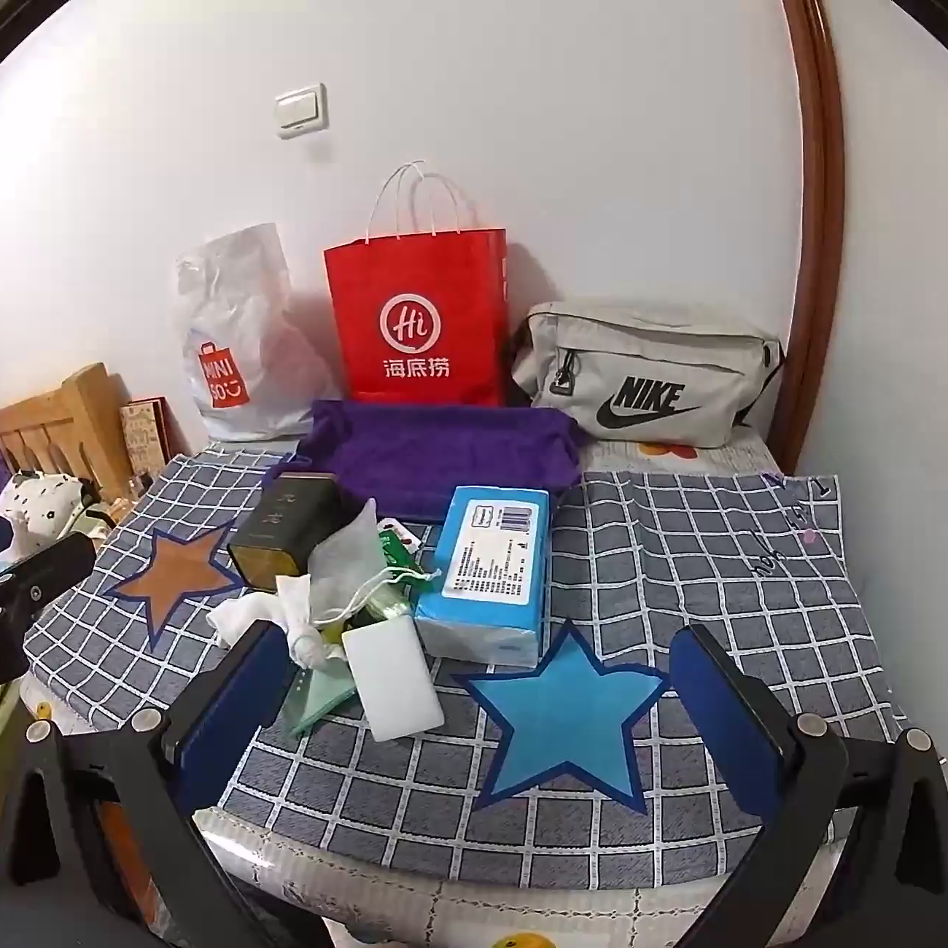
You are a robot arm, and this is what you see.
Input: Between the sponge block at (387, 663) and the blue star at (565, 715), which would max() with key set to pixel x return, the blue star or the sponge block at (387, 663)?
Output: The blue star
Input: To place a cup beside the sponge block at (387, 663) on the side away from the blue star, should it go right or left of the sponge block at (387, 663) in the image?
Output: Left
